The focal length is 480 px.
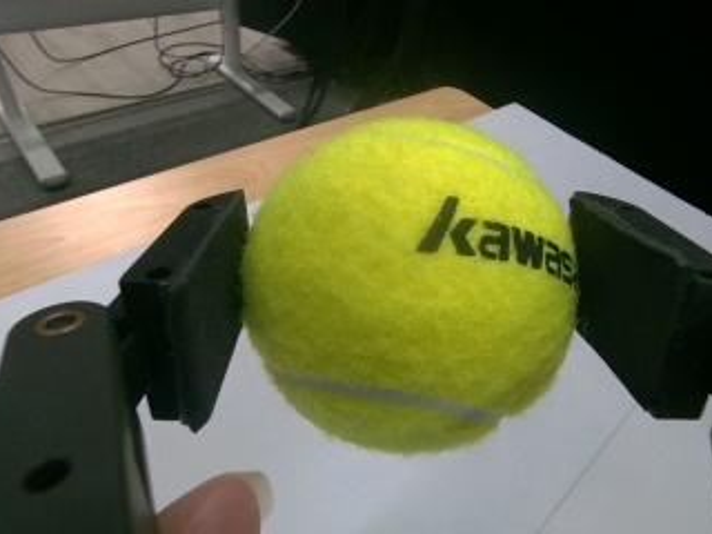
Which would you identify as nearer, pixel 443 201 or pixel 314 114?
pixel 443 201

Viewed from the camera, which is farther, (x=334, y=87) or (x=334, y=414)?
(x=334, y=87)

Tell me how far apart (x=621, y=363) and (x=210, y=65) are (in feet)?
7.353

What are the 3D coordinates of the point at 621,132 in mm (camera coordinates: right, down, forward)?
(620, -314, 1095)

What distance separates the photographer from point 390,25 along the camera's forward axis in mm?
1619

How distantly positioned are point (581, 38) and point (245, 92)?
4.145 feet

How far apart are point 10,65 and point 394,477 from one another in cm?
222.2

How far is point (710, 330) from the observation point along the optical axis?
72 millimetres

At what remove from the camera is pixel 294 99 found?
1965mm

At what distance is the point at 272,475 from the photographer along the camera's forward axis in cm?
24.7

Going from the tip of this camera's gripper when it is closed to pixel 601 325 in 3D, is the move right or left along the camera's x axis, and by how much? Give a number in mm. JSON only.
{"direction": "right", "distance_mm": 37}

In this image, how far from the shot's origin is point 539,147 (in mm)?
529

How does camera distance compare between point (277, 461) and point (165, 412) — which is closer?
point (165, 412)

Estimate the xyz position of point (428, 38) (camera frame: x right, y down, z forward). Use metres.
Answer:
(0.228, -0.715, 1.502)

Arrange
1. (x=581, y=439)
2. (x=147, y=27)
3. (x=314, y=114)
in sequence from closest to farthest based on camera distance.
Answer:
(x=581, y=439), (x=314, y=114), (x=147, y=27)

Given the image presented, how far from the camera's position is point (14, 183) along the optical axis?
54.86 inches

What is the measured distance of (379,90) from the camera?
65.15 inches

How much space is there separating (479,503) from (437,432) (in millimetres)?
208

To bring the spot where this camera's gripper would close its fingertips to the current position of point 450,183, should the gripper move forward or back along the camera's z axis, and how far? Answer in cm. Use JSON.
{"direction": "back", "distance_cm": 3.9}

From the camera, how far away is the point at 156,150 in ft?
5.246

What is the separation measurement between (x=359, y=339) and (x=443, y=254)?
0.053 feet

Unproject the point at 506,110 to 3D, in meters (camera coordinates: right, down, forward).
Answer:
(0.185, -0.193, 0.587)

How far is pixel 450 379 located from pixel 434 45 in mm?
1638

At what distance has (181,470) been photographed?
0.244m

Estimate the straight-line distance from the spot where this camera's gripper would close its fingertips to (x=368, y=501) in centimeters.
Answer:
18.3

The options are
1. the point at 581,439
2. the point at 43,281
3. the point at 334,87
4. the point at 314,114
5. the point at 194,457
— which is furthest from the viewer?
the point at 334,87

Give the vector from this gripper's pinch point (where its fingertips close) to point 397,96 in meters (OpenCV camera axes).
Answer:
(0.131, -0.568, 1.512)
